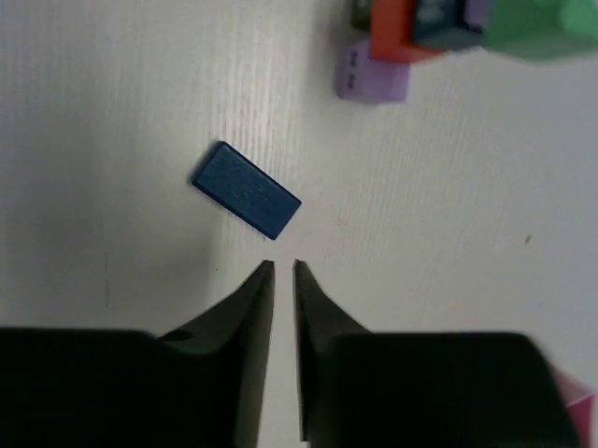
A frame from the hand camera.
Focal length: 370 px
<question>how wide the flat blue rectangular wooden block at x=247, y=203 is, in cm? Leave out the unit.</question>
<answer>2.9</answer>
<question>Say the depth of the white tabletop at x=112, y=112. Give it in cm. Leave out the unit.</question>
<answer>19.0</answer>
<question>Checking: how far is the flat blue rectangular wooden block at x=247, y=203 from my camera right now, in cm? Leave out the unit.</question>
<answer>21.0</answer>
